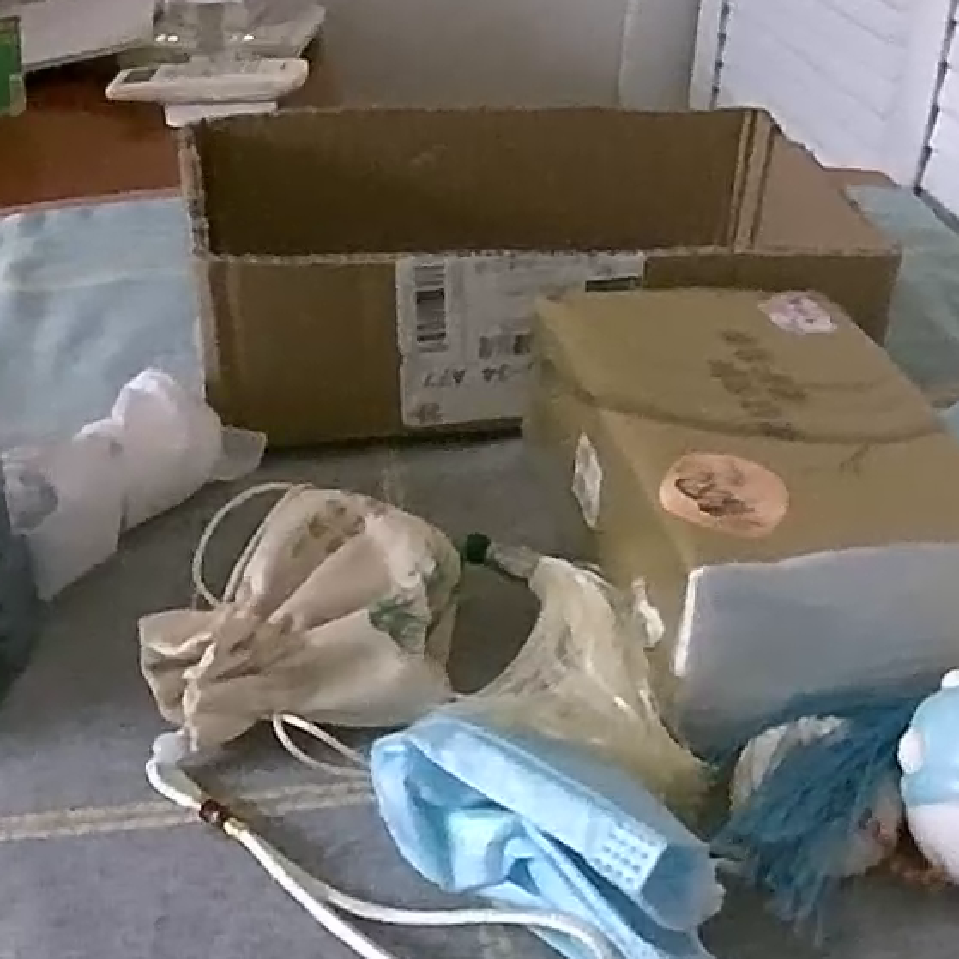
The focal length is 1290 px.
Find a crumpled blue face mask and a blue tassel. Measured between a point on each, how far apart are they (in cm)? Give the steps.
Crumpled blue face mask: pixel (548, 860), depth ~ 25.2 cm
Blue tassel: pixel (805, 808), depth ~ 27.1 cm
Difference in the image plane ~ 5.8 cm
Depth difference = 27.1 - 25.2 = 1.9 cm
Total distance = sqrt(difference in the image plane**2 + depth difference**2) = sqrt(5.8**2 + 1.9**2) = 6.1 cm
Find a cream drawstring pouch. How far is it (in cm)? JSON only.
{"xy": [307, 620], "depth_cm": 29.7}
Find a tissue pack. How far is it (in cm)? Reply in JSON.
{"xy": [788, 482], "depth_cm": 29.1}
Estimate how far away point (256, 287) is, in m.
0.35
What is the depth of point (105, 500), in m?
0.34
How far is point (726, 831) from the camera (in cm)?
26.8
